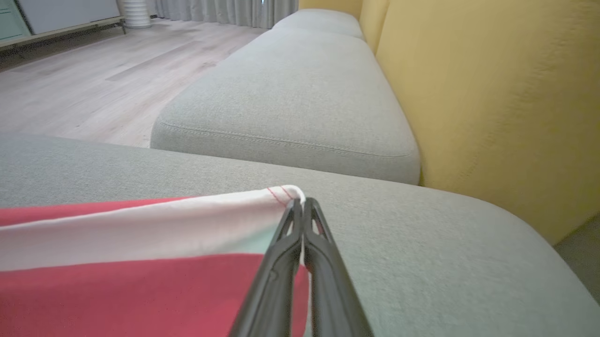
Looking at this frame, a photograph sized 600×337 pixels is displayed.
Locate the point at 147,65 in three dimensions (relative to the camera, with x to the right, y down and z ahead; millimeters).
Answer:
(-1094, -874, 1627)

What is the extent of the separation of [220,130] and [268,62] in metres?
0.341

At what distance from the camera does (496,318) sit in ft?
0.591

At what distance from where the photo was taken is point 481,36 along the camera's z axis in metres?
0.365

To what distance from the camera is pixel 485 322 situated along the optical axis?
0.579 feet

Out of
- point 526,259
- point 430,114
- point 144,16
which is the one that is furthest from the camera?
point 144,16

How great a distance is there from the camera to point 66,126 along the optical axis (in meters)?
1.000

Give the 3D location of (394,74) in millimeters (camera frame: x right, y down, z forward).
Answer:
(330, -394, 801)

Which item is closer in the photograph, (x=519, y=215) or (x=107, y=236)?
(x=107, y=236)

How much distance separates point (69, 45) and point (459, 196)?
2.981 metres

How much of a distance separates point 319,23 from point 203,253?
1578mm

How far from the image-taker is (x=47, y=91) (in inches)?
48.80

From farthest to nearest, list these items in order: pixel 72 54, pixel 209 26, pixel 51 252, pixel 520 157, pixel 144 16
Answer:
pixel 209 26 > pixel 144 16 > pixel 72 54 > pixel 520 157 > pixel 51 252

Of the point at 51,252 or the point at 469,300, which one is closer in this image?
the point at 51,252

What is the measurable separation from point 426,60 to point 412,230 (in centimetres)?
51.7

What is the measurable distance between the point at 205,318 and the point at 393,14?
126.1 cm

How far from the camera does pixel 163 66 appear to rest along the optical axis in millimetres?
1643

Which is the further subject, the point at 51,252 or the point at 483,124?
the point at 483,124

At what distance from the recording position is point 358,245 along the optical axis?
21.6 centimetres

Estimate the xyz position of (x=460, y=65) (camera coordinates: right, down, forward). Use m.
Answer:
(0.293, -0.222, 0.411)

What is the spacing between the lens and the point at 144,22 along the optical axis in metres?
2.478

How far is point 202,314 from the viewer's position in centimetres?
14.9

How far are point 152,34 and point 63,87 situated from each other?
146.7 cm
